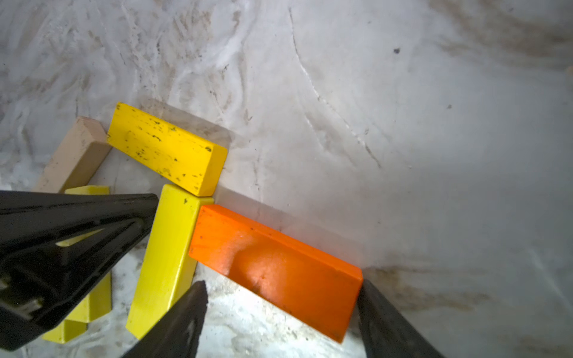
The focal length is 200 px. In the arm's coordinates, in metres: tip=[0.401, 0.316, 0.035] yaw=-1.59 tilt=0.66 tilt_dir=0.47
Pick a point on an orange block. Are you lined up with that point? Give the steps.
Orange block: pixel (275, 266)
Where the gripper would land, going straight down: (283, 292)
Gap right in the image: about -0.004 m
Gap up in the image: about 0.011 m
Image right, in the arm's axes = (cos(yaw), sin(yaw)) = (cos(-1.59), sin(-1.59)) = (-0.019, -1.000)
Image up, in the arm's axes = (-sin(yaw), cos(yaw)) = (1.000, -0.019)
Move = gap right * image right + gap up * image up = -0.004 * (-0.019, -1.000) + 0.011 * (1.000, -0.019) = (0.011, 0.004) m
Target = tip + move = (0.401, 0.316) + (0.011, 0.004) = (0.412, 0.320) m
Distance to move = sqrt(0.011^2 + 0.004^2) = 0.012 m
Lined up (within 0.02 m)? 0.012 < 0.02, so yes
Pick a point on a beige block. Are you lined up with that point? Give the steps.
Beige block: pixel (74, 154)
Where the gripper would land, going straight down: (283, 292)
Gap right in the image: about -0.169 m
Gap up in the image: about 0.072 m
Image right, in the arm's axes = (cos(yaw), sin(yaw)) = (cos(-1.59), sin(-1.59)) = (-0.019, -1.000)
Image up, in the arm's axes = (-sin(yaw), cos(yaw)) = (1.000, -0.019)
Move = gap right * image right + gap up * image up = -0.169 * (-0.019, -1.000) + 0.072 * (1.000, -0.019) = (0.075, 0.168) m
Target = tip + move = (0.401, 0.316) + (0.075, 0.168) = (0.476, 0.484) m
Distance to move = sqrt(0.075^2 + 0.168^2) = 0.184 m
Lined up (within 0.02 m)? 0.184 >= 0.02, so no
